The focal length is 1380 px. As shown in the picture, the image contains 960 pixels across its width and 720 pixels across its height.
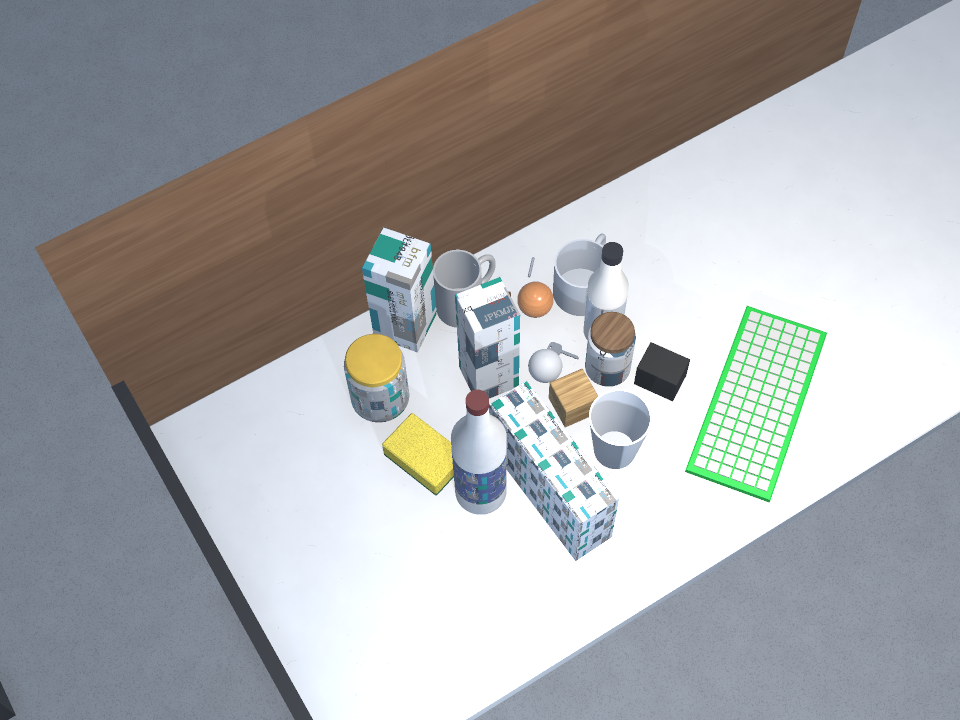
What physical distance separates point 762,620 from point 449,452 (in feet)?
3.331

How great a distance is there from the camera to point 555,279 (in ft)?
6.999

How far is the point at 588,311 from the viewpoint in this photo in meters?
2.080

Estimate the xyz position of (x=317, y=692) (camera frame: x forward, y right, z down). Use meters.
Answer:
(1.898, -0.224, 0.457)

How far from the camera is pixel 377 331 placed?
2.137 meters

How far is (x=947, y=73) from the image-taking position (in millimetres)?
2387

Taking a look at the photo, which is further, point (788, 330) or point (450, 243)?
point (450, 243)

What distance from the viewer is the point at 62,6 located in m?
3.530

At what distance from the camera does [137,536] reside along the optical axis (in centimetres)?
284.8

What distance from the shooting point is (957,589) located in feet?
9.077

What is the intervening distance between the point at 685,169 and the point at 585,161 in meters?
0.491

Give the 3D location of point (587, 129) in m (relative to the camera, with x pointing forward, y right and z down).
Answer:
(2.674, 0.208, -0.447)

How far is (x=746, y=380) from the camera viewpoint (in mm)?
2094

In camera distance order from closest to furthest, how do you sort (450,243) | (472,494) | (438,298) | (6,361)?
(472,494) < (438,298) < (450,243) < (6,361)

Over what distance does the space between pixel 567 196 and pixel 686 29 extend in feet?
1.418

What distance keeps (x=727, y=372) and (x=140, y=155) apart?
1.766 meters
